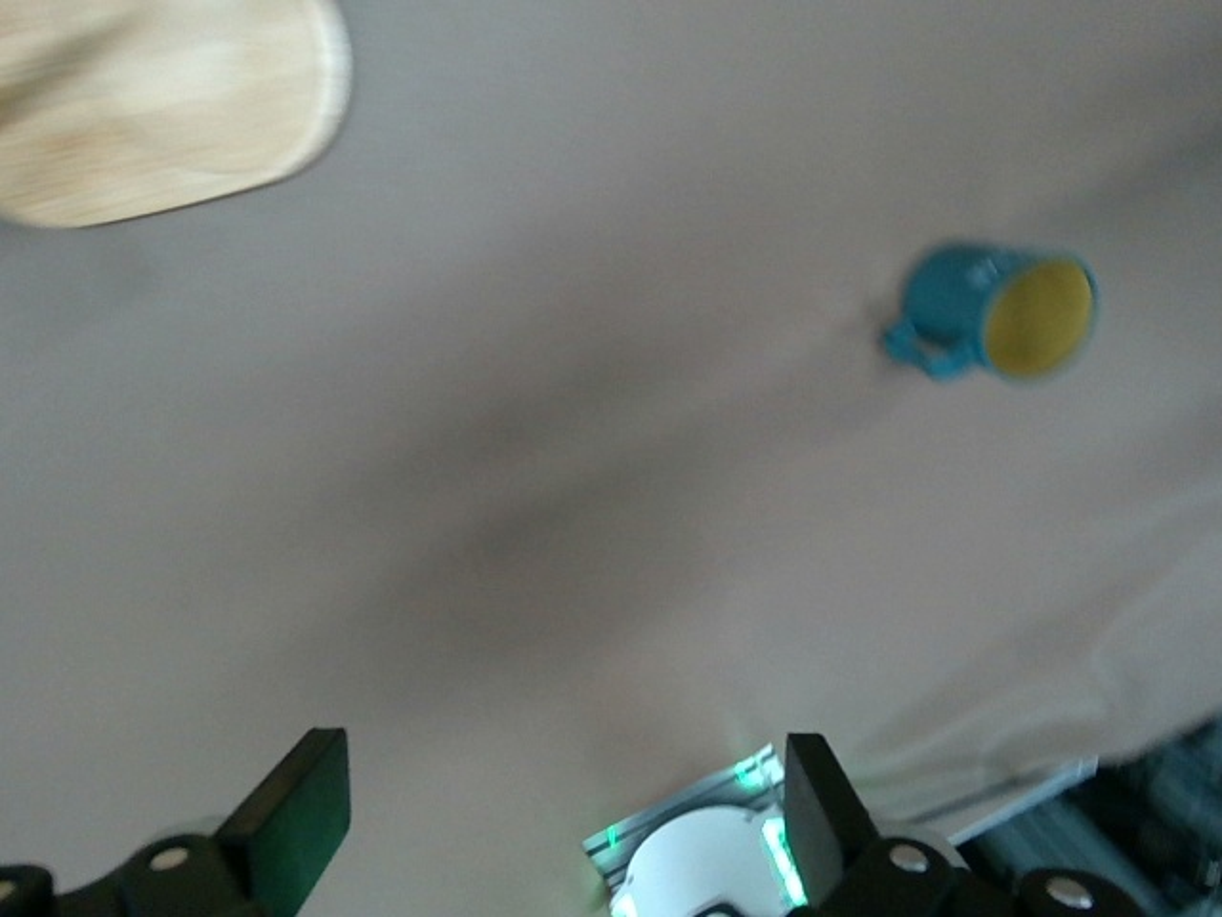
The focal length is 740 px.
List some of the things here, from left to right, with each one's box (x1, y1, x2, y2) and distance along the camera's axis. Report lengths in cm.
wooden board: [0, 0, 351, 227]; 38.4 cm
blue mug: [882, 245, 1098, 380]; 51.0 cm

